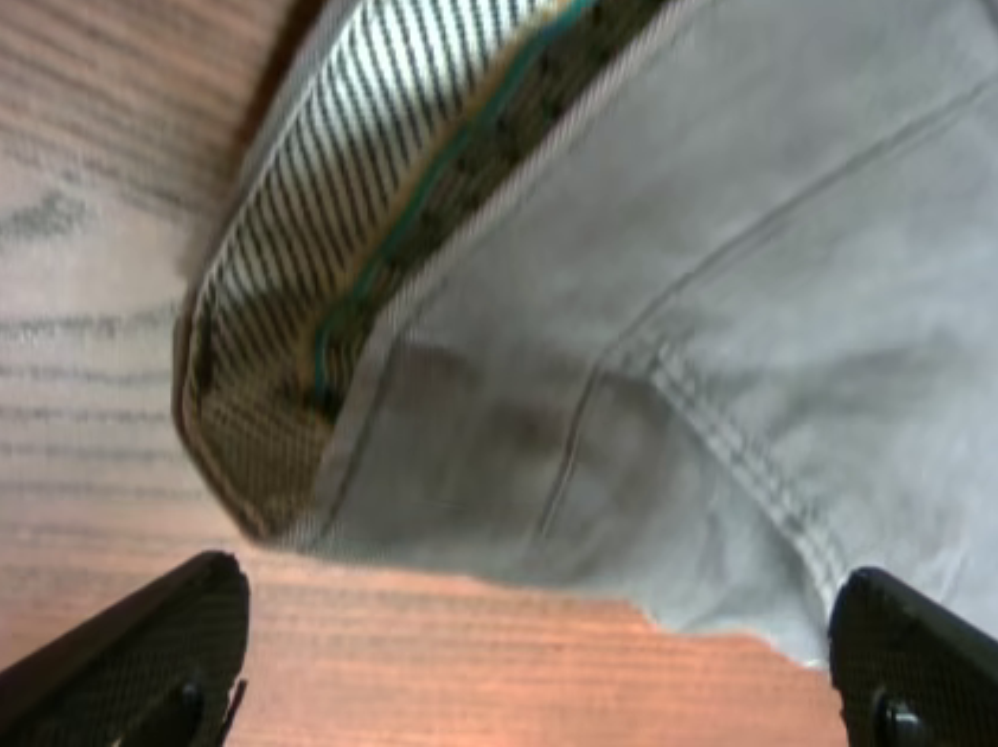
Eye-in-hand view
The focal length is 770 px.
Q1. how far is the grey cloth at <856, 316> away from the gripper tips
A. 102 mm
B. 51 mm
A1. A

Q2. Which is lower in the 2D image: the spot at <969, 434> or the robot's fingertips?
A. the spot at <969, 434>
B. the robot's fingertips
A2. B

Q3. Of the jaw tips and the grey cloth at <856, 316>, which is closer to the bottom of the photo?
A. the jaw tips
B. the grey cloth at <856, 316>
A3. A

